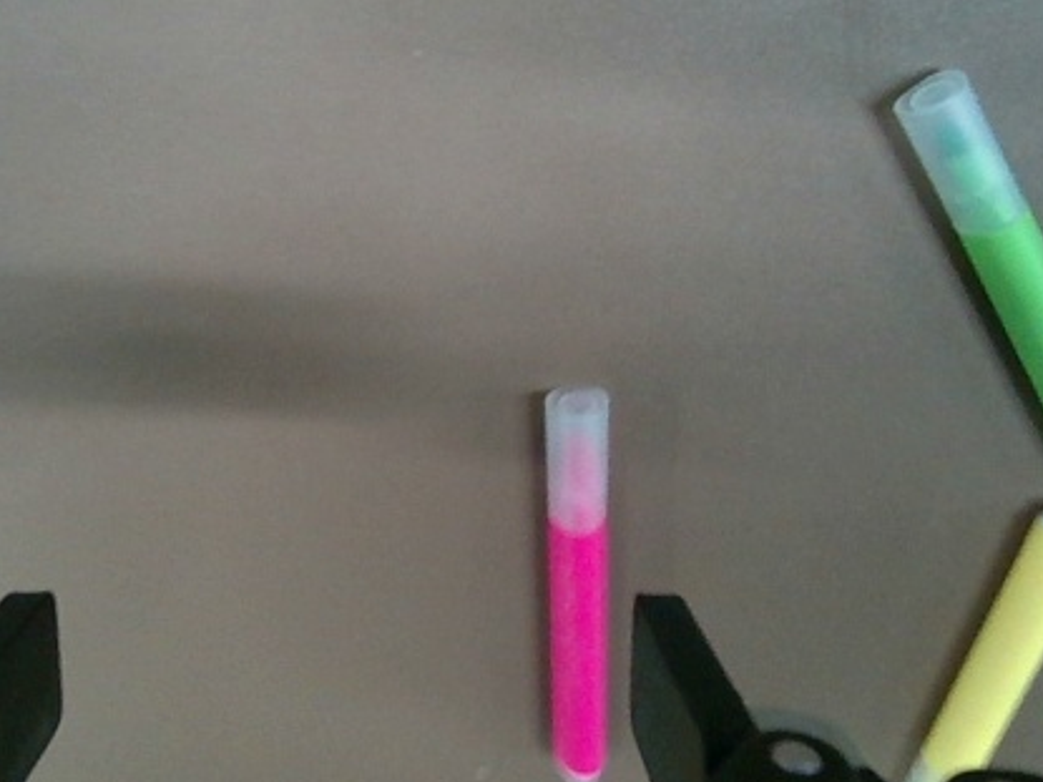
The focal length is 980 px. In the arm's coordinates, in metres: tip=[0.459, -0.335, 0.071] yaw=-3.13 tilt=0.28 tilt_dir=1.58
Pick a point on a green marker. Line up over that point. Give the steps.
Green marker: at (938, 111)
Where the gripper would land: (364, 408)
Offset right in the image ≈ 0.126 m
Offset up in the image ≈ 0.076 m
Image right, in the arm's axes = (cos(yaw), sin(yaw)) = (cos(-3.13), sin(-3.13)) = (-1.000, -0.012)
Image up, in the arm's axes = (-sin(yaw), cos(yaw)) = (0.012, -1.000)
Move = offset right × image right + offset up × image up = 0.126 × (-1.000, -0.012) + 0.076 × (0.012, -1.000) = (-0.125, -0.078) m
Goal = tip + move = (0.459, -0.335) + (-0.125, -0.078) = (0.334, -0.413) m
Length of the move = √((-0.125)² + (-0.078)²) = 0.147 m
Already lined up (within 0.02 m)? 0.147 ≥ 0.02, so no
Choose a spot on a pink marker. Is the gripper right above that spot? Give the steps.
Pink marker: at (576, 413)
Where the gripper would land: (364, 408)
Offset right in the image ≈ 0.052 m
Offset up in the image ≈ 0.000 m
Image right, in the arm's axes = (cos(yaw), sin(yaw)) = (cos(-3.13), sin(-3.13)) = (-1.000, -0.012)
Image up, in the arm's axes = (-sin(yaw), cos(yaw)) = (0.012, -1.000)
Move = offset right × image right + offset up × image up = 0.052 × (-1.000, -0.012) + 0.000 × (0.012, -1.000) = (-0.052, -0.001) m
Goal = tip + move = (0.459, -0.335) + (-0.052, -0.001) = (0.407, -0.336) m
Length of the move = √((-0.052)² + (-0.001)²) = 0.052 m
Lined up (within 0.02 m)? 0.052 ≥ 0.02, so no
